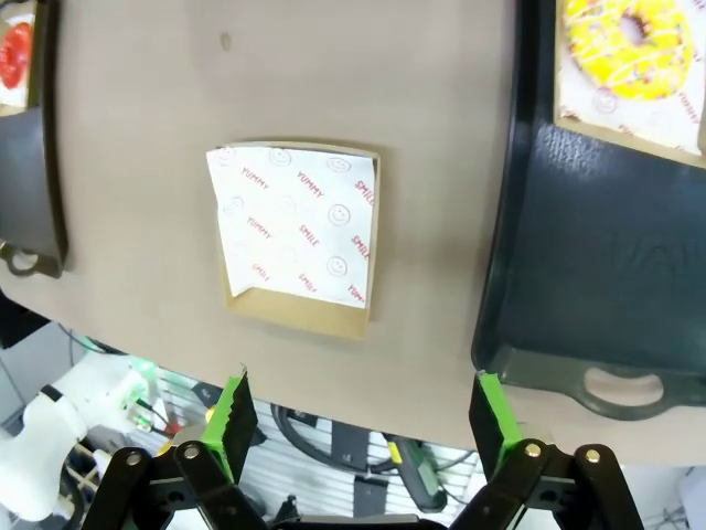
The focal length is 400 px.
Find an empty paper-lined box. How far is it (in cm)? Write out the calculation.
Location: (296, 236)
Endpoints: (219, 235), (376, 242)
Apparent size = sqrt((376 - 219)**2 + (242 - 235)**2) = 157 px
Physical size ~ 12.7 cm
Depth = focal length * physical size / apparent size = 400 * 12.7 / 157 = 32.4 cm
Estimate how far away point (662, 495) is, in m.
1.310
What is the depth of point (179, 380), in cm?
66.6
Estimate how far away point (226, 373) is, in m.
0.414
